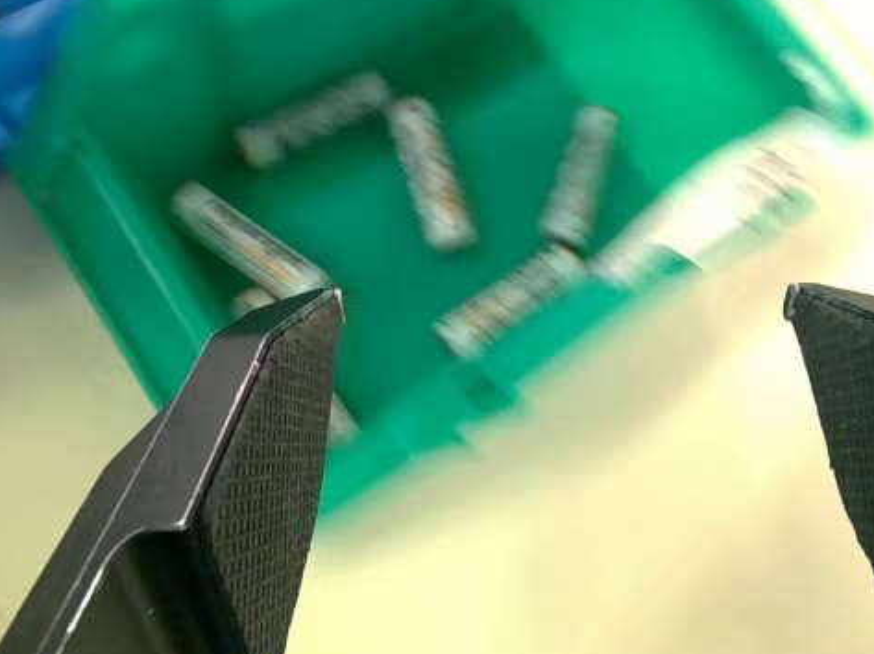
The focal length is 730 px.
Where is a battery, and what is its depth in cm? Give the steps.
Position in the image: (438, 198)
Edge pixels: (410, 180), (454, 166)
Size in pixels = √((454 - 410)² + (180 - 166)²) = 46 px
Actual size ≈ 1.4 cm
Depth = focal length × actual size / size in pixels = 730 × 1.4 / 46 = 22.2 cm
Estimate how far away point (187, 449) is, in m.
0.063
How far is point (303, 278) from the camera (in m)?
0.205
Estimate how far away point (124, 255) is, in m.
0.169
